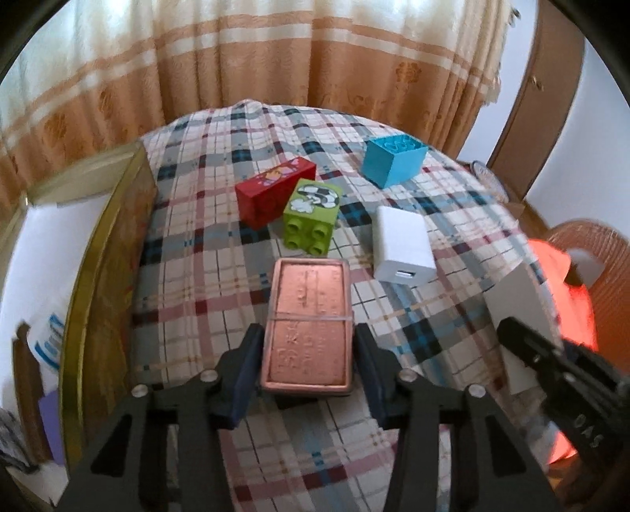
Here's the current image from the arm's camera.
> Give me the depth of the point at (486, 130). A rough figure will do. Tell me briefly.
Estimated at 76 cm.
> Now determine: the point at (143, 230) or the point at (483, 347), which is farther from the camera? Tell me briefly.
It's the point at (143, 230).
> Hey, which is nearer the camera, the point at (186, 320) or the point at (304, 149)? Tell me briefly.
I'd say the point at (186, 320).
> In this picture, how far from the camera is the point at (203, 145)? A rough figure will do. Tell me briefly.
23 cm or so.
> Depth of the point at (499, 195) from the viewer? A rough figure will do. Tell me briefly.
About 75 cm from the camera.
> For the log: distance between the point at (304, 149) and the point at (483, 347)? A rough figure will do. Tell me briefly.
Close to 25 cm.
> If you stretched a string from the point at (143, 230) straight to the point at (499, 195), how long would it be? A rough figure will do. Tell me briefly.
The distance is about 116 cm.
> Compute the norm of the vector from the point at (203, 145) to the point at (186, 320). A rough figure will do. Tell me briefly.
20 cm
